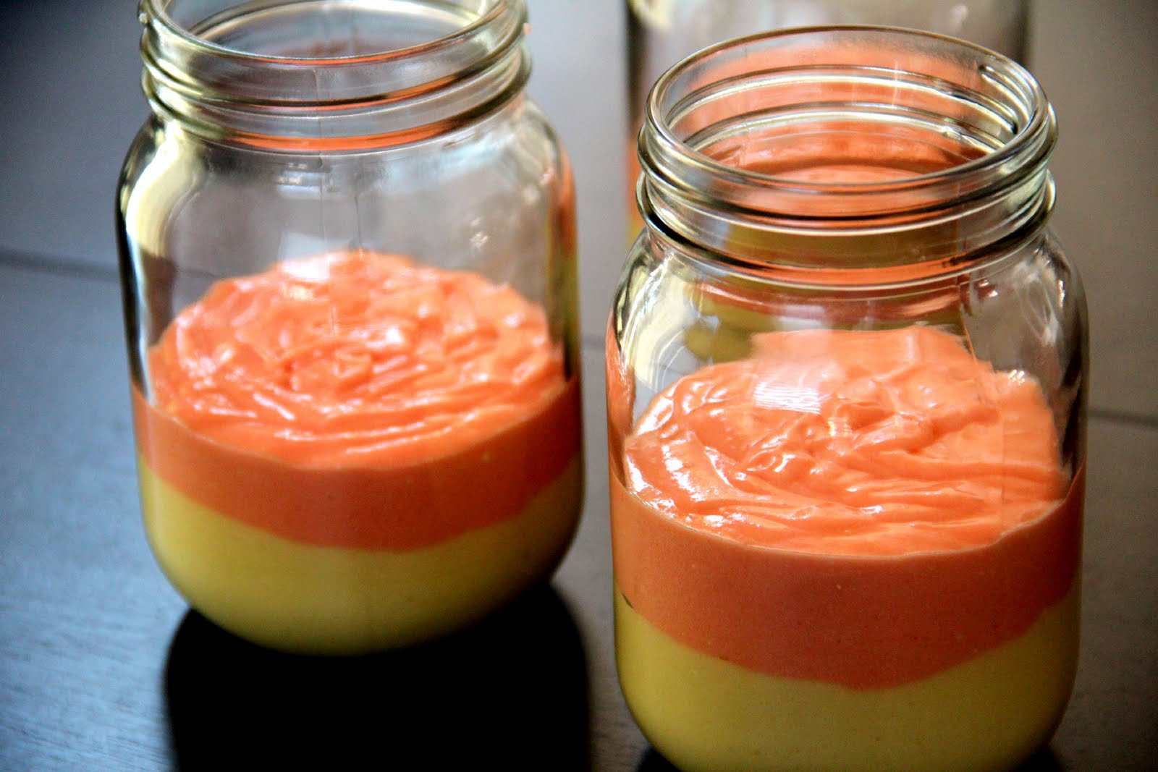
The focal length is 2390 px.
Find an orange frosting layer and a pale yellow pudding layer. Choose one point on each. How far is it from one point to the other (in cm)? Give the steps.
Orange frosting layer: pixel (848, 508), depth ~ 39.8 cm
Pale yellow pudding layer: pixel (353, 577), depth ~ 44.8 cm
Difference in the image plane ~ 8.8 cm
Depth difference = 44.8 - 39.8 = 5.0 cm
Total distance = sqrt(difference in the image plane**2 + depth difference**2) = sqrt(8.8**2 + 5.0**2) = 10.1 cm
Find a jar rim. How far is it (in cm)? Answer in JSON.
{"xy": [845, 150], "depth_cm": 43.3}
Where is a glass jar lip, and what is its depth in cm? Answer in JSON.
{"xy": [852, 187], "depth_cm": 37.3}
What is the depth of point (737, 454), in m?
0.412
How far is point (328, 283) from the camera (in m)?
0.489
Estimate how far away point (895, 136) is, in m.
0.429
